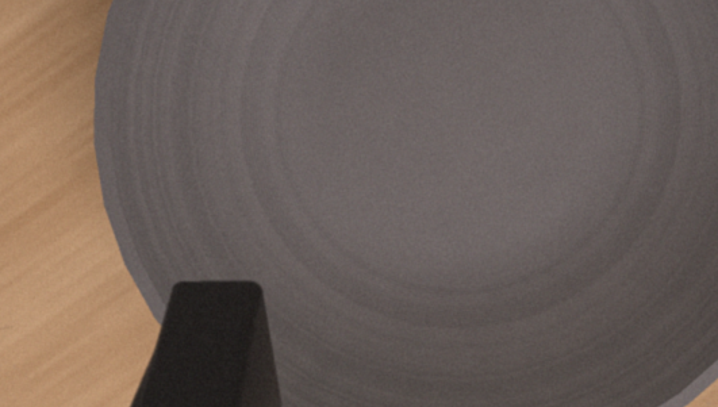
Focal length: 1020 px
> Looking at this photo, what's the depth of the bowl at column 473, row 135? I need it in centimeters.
about 21.2 centimeters
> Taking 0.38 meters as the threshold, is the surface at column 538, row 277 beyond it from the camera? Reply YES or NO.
NO
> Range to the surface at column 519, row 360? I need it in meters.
about 0.215 meters
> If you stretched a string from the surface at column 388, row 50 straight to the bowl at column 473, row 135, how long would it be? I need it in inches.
about 1.0 inches
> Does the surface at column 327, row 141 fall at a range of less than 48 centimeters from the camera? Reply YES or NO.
YES
